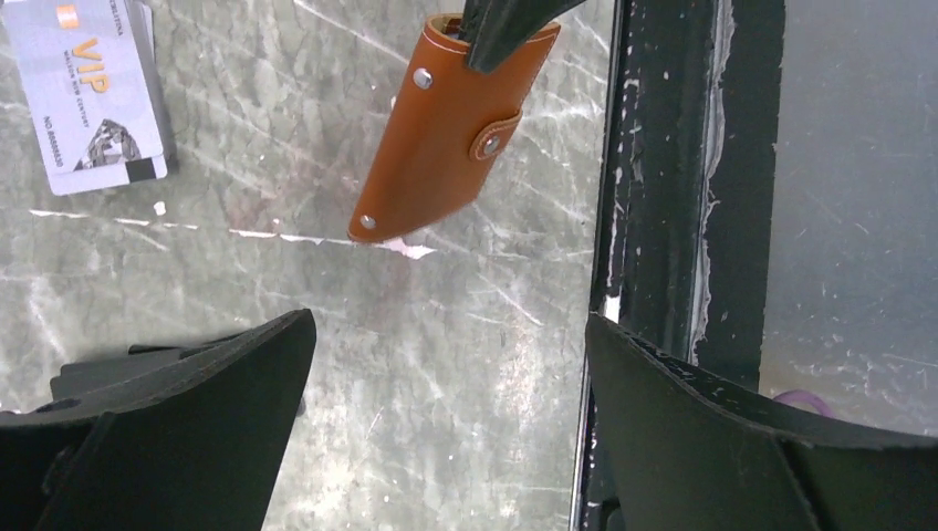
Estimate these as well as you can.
<question>A card covers exactly one half of the image, right or left. Which half must it be if the black frame rail near (653, 221) is hidden?</question>
<answer>right</answer>
<question>Splitting the photo into two halves along a vertical line through the gripper, is the black frame rail near (653, 221) missing from the right or left part?</question>
<answer>left</answer>
